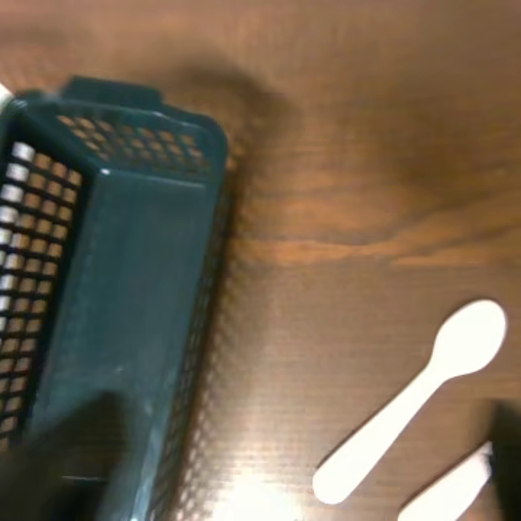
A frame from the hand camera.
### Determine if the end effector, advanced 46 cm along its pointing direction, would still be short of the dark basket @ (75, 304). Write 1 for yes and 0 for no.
0

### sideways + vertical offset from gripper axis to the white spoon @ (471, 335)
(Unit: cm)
10.5 cm to the right, 9.3 cm down.

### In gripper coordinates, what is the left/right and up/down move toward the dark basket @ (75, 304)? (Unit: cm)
15.3 cm to the left, 8.8 cm down.

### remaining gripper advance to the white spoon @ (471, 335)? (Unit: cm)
17.4 cm.

